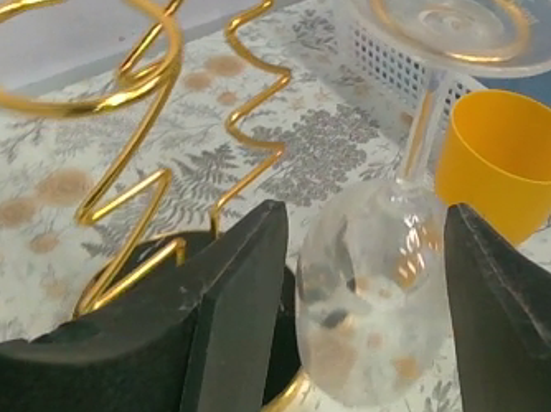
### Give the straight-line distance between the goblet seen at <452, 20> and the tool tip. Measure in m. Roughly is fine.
0.07 m.

